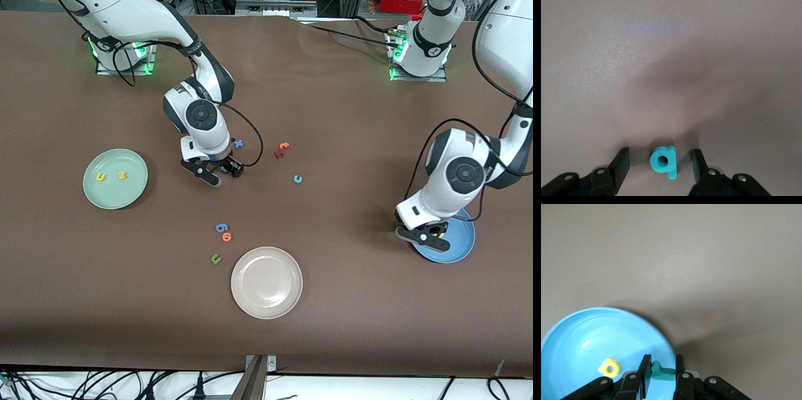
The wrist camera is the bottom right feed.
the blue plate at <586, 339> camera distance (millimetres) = 225
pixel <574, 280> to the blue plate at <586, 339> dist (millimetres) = 86
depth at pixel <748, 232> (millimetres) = 199
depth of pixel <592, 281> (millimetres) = 223
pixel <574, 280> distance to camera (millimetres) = 225
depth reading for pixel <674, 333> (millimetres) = 217
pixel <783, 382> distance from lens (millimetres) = 210
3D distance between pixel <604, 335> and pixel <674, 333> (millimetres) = 100
